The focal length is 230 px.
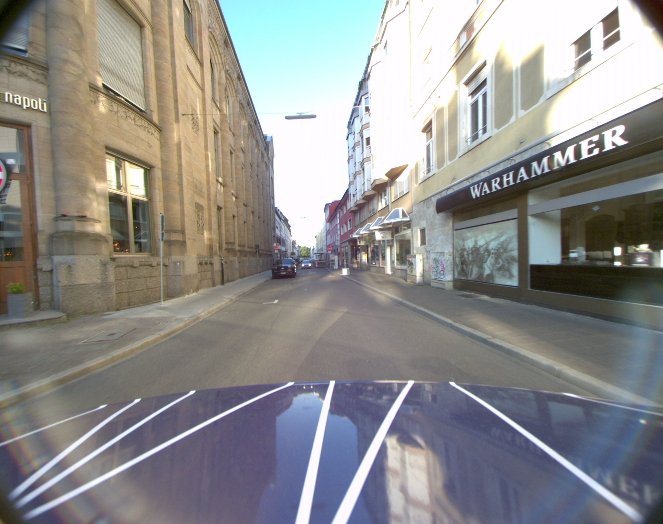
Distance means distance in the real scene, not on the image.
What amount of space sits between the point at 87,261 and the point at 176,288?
326 cm

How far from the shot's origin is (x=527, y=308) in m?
6.20

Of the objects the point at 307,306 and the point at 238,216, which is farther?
the point at 238,216

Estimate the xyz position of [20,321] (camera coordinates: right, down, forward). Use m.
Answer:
(-7.51, 1.37, 5.59)

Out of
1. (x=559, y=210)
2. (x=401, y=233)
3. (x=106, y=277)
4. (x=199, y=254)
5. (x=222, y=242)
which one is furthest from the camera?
(x=222, y=242)

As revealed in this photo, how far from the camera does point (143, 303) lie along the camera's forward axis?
854cm

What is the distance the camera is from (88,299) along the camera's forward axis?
6.71m

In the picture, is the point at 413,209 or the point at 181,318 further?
the point at 413,209

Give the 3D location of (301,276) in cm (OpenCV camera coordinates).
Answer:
(-304, 113, 2256)

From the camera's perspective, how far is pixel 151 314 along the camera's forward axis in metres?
7.41

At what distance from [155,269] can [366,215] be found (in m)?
17.4

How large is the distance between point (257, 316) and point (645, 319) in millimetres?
8353

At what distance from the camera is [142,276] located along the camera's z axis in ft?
28.1

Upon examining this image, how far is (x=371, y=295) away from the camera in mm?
10661

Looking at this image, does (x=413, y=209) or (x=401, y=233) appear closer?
(x=413, y=209)

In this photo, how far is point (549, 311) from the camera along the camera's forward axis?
569 centimetres

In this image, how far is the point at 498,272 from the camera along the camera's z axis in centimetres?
713

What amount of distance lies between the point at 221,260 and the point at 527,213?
14.5 m

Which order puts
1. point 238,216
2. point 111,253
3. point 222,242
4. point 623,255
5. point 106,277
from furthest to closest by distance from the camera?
point 238,216
point 222,242
point 623,255
point 111,253
point 106,277

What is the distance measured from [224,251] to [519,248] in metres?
16.9

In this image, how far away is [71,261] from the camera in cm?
646

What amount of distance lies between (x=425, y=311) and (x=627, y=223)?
27.7ft

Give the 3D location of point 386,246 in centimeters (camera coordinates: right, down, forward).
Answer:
(398, -133, 1726)
